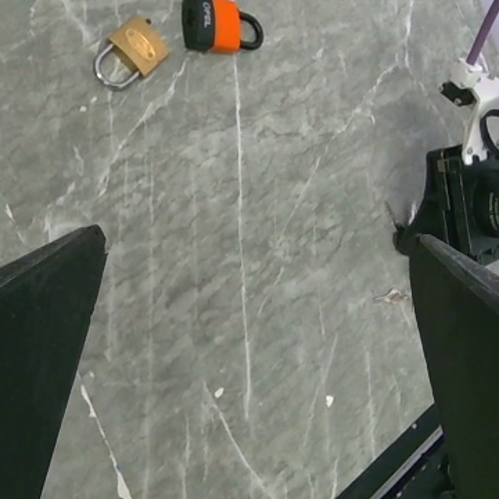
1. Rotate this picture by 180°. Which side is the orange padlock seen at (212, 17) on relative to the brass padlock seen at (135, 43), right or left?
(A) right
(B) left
B
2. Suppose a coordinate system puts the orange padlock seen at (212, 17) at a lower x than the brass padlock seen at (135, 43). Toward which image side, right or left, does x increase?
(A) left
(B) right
A
